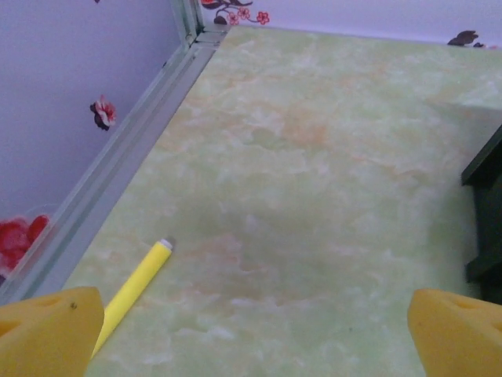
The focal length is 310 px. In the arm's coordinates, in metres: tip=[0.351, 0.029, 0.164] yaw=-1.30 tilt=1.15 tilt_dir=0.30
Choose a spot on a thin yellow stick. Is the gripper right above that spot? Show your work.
Thin yellow stick: at (137, 283)
Going straight down, the gripper lands at: (268, 356)
Error right in the image: about -0.100 m
Error up in the image: about 0.047 m
Image right, in the arm's axes = (cos(yaw), sin(yaw)) = (cos(-1.30), sin(-1.30)) = (0.267, -0.964)
Image up, in the arm's axes = (-sin(yaw), cos(yaw)) = (0.964, 0.267)
Move = error right * image right + error up * image up = -0.100 * (0.267, -0.964) + 0.047 * (0.964, 0.267) = (0.019, 0.109) m
New position = tip + move = (0.351, 0.029) + (0.019, 0.109) = (0.370, 0.138) m
Length of the move = sqrt(0.019^2 + 0.109^2) = 0.111 m
Lined up (within 0.02 m)? 0.111 >= 0.02, so no
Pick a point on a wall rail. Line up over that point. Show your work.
Wall rail: at (118, 196)
Going straight down, the gripper lands at: (268, 356)
Error right in the image: about -0.149 m
Error up in the image: about 0.142 m
Image right, in the arm's axes = (cos(yaw), sin(yaw)) = (cos(-1.30), sin(-1.30)) = (0.267, -0.964)
Image up, in the arm's axes = (-sin(yaw), cos(yaw)) = (0.964, 0.267)
Move = error right * image right + error up * image up = -0.149 * (0.267, -0.964) + 0.142 * (0.964, 0.267) = (0.097, 0.182) m
New position = tip + move = (0.351, 0.029) + (0.097, 0.182) = (0.448, 0.211) m
Length of the move = sqrt(0.097^2 + 0.182^2) = 0.206 m
Lined up before the move (within 0.02 m)? 0.206 >= 0.02, so no
